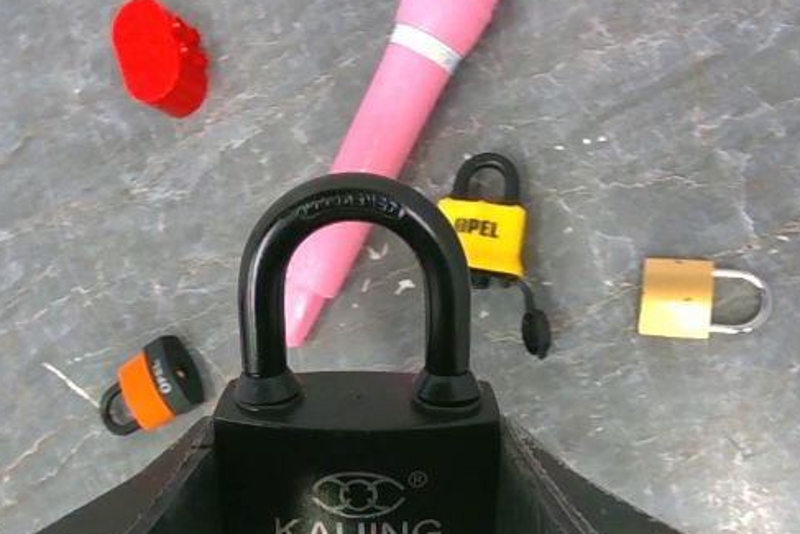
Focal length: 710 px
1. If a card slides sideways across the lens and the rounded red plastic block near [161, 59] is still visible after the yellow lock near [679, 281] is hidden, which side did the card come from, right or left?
right
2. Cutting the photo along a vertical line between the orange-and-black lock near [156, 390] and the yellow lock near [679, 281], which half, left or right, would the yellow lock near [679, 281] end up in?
right
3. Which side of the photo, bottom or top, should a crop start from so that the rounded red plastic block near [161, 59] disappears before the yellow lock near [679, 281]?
top
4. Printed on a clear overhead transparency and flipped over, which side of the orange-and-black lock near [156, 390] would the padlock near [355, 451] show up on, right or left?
left
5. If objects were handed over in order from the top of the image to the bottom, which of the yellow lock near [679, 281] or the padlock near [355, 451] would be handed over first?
the yellow lock
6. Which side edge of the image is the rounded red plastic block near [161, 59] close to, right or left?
left
